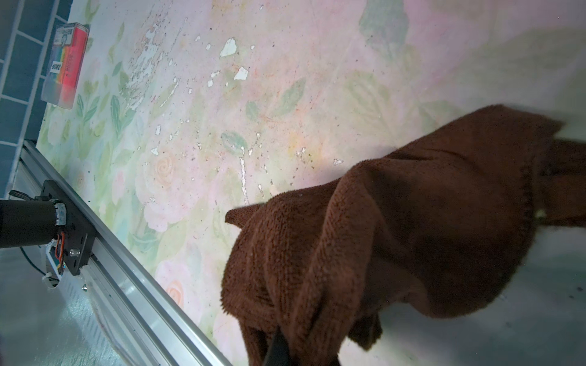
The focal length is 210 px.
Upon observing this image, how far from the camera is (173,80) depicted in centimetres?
25.0

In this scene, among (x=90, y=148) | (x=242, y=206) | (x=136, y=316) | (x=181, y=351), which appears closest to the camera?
(x=242, y=206)

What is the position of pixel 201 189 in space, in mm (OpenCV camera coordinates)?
(-95, 2, 213)

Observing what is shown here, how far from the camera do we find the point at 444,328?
4.63 inches

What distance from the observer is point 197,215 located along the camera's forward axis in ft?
0.695

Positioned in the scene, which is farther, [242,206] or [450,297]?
[242,206]

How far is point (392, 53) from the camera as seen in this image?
0.143 meters

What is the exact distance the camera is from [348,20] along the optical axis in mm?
160

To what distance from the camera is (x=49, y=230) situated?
0.310 meters

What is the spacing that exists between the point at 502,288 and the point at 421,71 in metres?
0.125

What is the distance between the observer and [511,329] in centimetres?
10.6

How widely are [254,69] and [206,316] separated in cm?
22.6

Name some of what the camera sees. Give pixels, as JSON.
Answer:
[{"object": "cloth", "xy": [396, 227]}]

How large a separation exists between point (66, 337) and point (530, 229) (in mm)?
545

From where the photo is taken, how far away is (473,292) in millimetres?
104

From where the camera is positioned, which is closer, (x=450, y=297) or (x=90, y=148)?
(x=450, y=297)

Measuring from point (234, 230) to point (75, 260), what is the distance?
0.295m

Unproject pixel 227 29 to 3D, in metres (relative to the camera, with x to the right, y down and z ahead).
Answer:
(-0.070, -0.156, 0.217)
